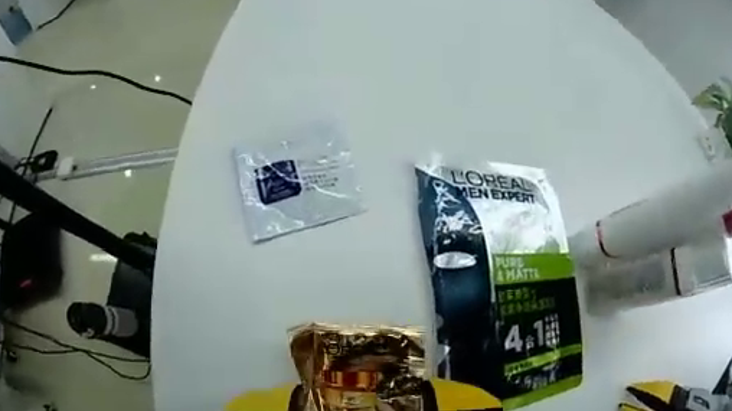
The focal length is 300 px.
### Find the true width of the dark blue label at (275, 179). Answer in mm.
22

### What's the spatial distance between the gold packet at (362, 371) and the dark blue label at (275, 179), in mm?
106

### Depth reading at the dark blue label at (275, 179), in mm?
156

